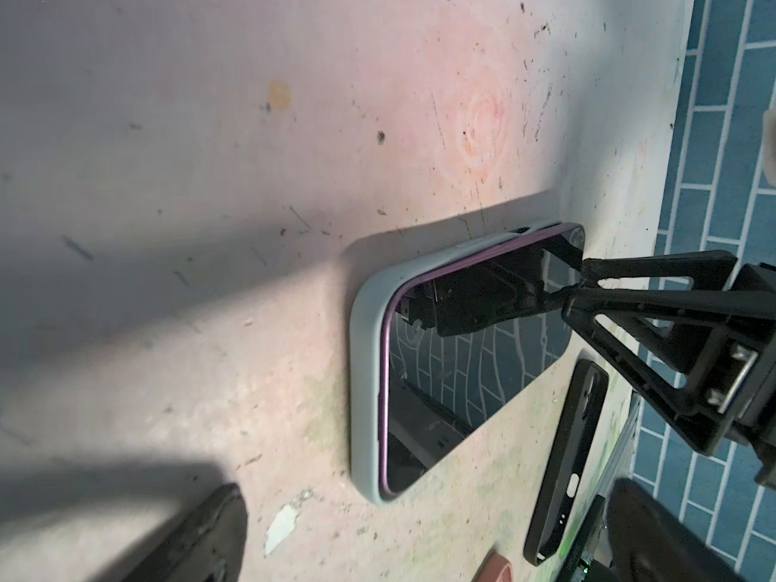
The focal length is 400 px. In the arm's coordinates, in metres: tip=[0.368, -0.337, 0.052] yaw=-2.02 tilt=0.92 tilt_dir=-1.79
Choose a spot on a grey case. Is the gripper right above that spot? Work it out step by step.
Grey case: at (365, 347)
Where the gripper would land: (316, 431)
Error right in the picture: about 0.012 m
Error up in the picture: about 0.023 m
Picture right, in the arm's axes = (cos(yaw), sin(yaw)) = (cos(-2.02), sin(-2.02)) = (-0.434, -0.901)
Picture up, in the arm's axes = (-sin(yaw), cos(yaw)) = (0.901, -0.434)
Move = error right * picture right + error up * picture up = 0.012 * (-0.434, -0.901) + 0.023 * (0.901, -0.434) = (0.016, -0.021) m
Goal = tip + move = (0.368, -0.337) + (0.016, -0.021) = (0.384, -0.358) m
Length of the move = sqrt(0.016^2 + (-0.021)^2) = 0.026 m
Lined up (within 0.02 m)? 0.026 >= 0.02, so no
